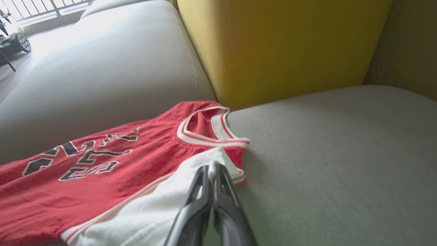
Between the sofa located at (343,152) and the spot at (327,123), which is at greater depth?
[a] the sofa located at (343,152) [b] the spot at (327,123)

[b]

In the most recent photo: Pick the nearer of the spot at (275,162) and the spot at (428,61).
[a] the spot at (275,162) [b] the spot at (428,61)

[a]

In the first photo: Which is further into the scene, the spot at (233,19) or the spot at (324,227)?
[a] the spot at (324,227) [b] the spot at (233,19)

[b]

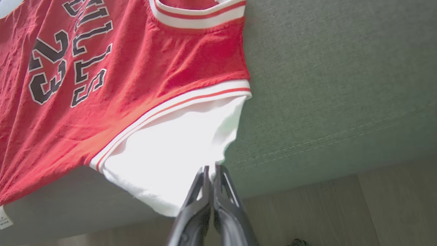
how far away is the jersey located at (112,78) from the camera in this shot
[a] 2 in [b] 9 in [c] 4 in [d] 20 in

[b]

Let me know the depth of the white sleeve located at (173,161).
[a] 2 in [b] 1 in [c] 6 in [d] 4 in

[c]

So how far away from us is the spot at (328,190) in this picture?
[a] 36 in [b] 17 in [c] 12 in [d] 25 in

[b]

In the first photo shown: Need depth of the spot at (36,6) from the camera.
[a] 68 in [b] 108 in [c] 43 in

[b]

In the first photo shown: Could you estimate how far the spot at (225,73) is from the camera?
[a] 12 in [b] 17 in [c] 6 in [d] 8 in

[b]

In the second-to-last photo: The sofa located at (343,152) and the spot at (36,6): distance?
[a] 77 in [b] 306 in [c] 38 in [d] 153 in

[d]

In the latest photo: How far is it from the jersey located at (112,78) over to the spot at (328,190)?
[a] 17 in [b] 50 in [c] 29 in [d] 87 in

[a]

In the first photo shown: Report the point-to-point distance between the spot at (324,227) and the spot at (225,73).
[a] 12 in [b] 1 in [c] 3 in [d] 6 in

[a]

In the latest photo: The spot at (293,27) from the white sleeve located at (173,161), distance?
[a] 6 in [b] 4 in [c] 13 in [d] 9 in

[a]

